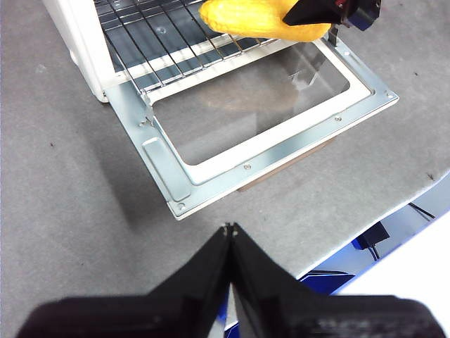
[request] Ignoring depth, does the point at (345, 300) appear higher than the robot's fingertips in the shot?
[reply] No.
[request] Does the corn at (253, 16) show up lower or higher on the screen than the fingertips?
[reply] In the image, the corn at (253, 16) appears higher than the fingertips.
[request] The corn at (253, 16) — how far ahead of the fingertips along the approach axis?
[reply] That'd be 25 cm.
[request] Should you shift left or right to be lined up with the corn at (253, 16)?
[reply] Hmm, right.
